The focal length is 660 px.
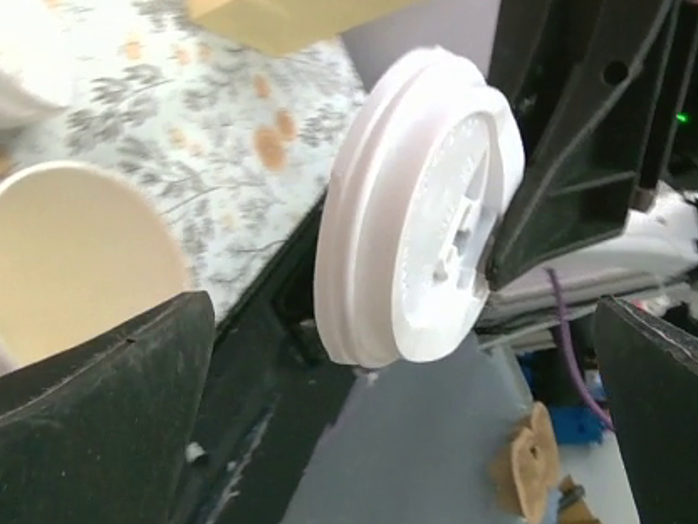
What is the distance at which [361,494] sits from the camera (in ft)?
1.794

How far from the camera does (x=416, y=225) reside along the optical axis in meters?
0.151

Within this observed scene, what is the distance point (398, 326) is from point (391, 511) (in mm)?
474

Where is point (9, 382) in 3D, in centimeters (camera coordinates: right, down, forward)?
(-4.7, 1.7, 9.6)

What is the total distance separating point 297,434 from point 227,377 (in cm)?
8.0

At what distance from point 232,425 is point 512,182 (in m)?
0.299

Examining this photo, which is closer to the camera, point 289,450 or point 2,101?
point 2,101

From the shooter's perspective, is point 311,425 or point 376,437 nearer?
point 311,425

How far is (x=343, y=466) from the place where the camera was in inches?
21.03

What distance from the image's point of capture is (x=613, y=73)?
8.33 inches

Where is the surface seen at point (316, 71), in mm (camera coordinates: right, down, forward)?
(-32, -189, 651)

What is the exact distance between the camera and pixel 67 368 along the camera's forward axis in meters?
0.101

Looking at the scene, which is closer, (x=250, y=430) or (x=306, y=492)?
(x=250, y=430)

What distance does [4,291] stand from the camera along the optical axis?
0.684 ft

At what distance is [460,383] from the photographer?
78.3cm

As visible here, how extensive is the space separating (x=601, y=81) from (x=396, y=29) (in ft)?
1.904

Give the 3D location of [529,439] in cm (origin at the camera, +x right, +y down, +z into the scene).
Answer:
(22.8, 22.3, 82.0)

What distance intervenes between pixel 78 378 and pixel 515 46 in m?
0.186

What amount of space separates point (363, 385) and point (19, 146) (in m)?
0.345

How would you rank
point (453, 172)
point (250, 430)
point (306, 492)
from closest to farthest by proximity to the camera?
1. point (453, 172)
2. point (250, 430)
3. point (306, 492)

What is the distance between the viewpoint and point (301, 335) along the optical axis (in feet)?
1.702

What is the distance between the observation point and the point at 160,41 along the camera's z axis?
46.1cm

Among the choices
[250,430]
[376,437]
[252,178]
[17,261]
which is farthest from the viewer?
[376,437]
